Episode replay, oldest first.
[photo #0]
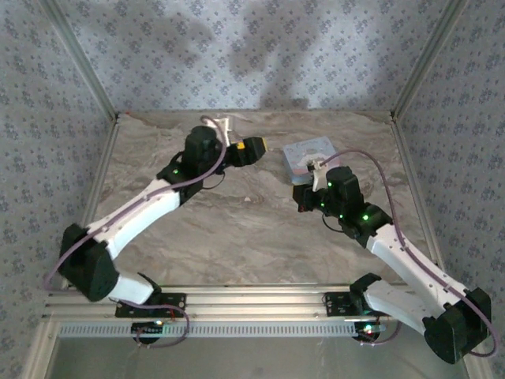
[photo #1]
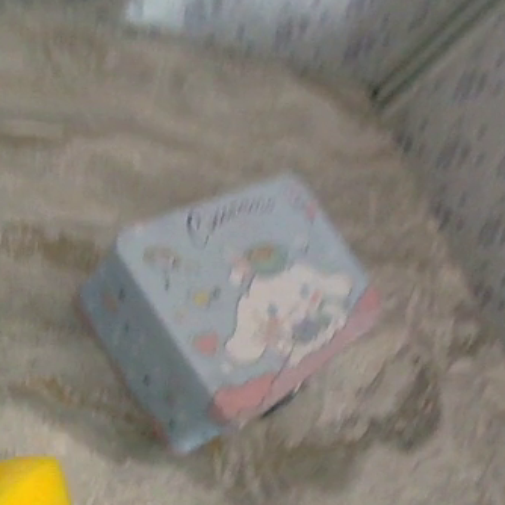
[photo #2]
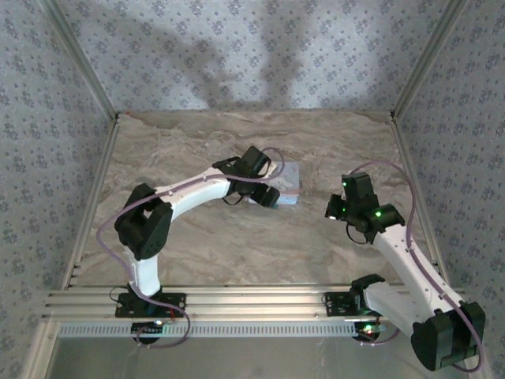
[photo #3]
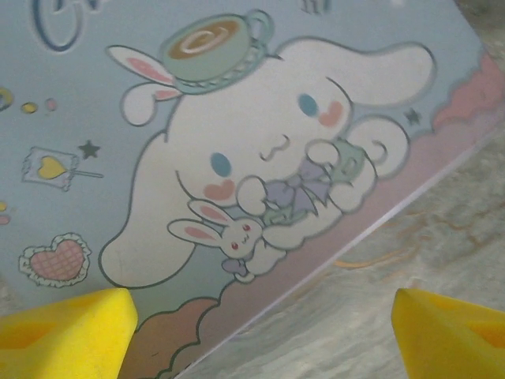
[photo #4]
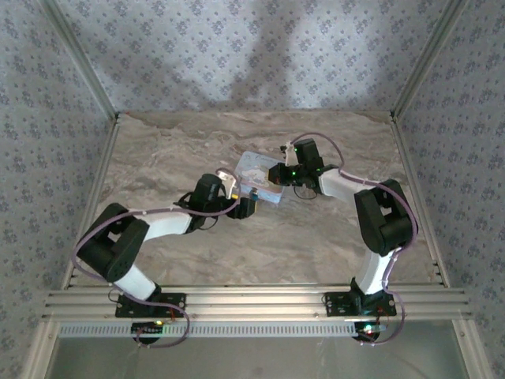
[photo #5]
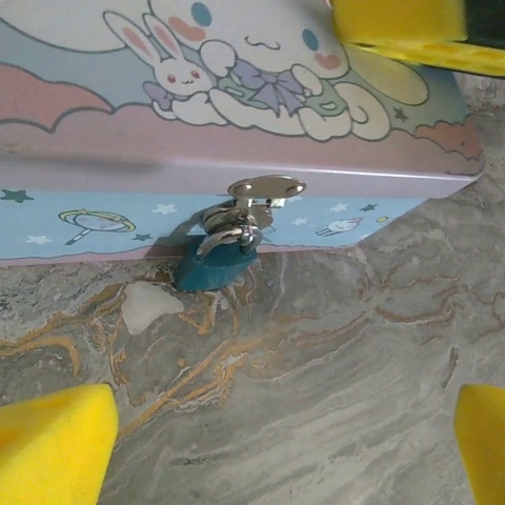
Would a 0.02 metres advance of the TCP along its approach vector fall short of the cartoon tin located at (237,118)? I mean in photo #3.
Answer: Yes
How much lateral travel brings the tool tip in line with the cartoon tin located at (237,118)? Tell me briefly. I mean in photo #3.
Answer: I'd say 0.008 metres to the left.
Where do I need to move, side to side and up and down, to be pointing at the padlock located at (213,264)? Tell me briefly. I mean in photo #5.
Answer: That's 0.024 metres to the left and 0.008 metres up.
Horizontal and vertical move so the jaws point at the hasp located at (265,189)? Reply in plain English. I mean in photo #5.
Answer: 0.005 metres to the left and 0.039 metres up to line up with the hasp located at (265,189).
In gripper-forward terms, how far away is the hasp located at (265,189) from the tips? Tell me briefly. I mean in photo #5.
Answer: The hasp located at (265,189) is 0.039 metres ahead.
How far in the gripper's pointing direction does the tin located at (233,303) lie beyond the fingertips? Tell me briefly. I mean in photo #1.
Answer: 0.244 metres more.
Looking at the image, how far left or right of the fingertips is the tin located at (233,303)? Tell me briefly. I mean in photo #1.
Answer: 0.062 metres to the left.
